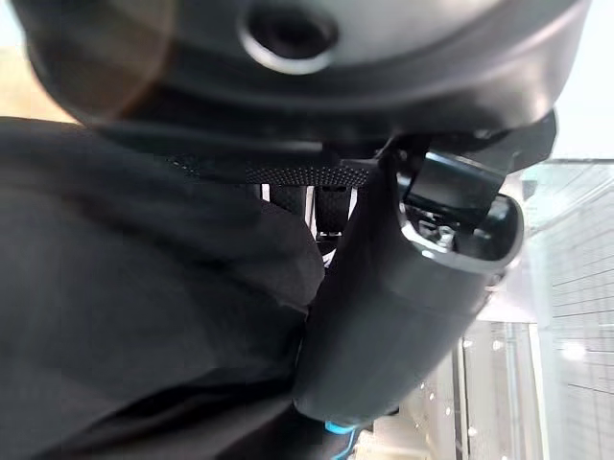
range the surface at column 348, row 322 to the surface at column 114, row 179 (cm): 9.8
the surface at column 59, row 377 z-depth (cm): 8.1
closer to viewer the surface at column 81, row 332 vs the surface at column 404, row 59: surface at column 404, row 59
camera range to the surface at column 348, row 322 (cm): 8.3
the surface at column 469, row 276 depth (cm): 6.5
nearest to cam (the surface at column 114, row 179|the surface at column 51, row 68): surface at column 51, row 68
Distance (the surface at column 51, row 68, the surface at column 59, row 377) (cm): 7.9
